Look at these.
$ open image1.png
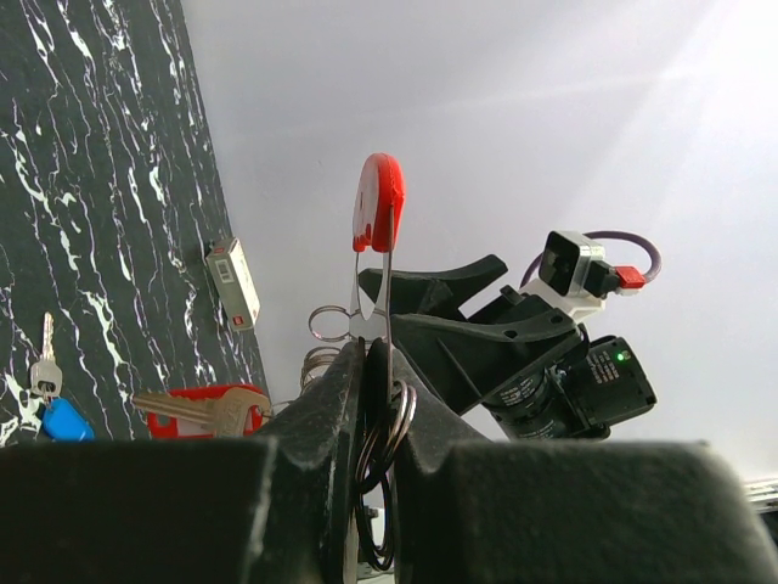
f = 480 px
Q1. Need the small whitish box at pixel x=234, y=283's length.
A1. 125 millimeters

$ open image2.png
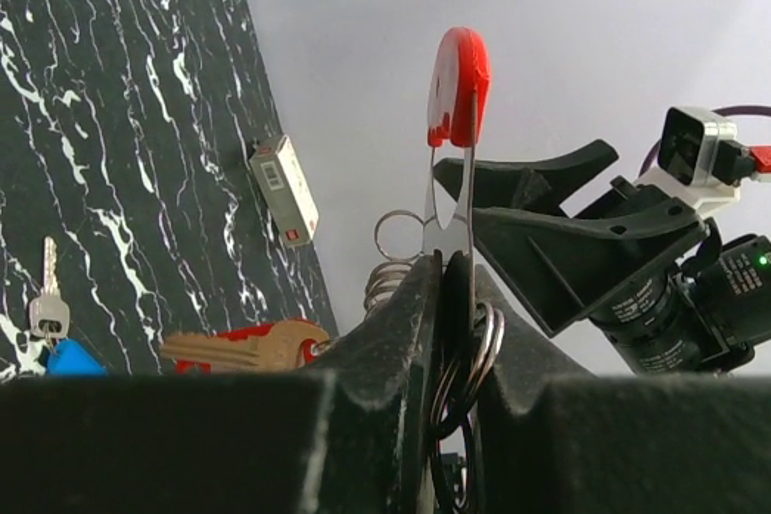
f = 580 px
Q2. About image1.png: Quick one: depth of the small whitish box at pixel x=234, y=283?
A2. 623 millimeters

